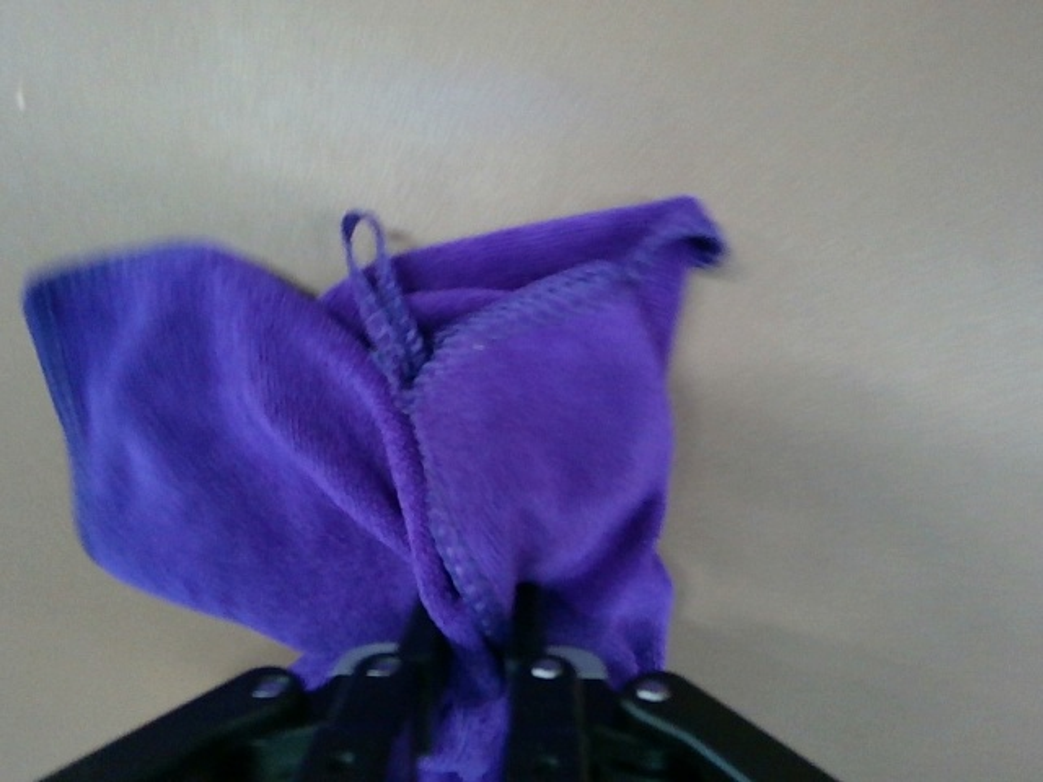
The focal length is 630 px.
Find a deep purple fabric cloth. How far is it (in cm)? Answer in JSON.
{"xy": [440, 430], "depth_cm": 13.3}
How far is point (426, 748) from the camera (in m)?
0.125
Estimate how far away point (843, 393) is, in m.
0.161
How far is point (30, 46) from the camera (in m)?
0.163
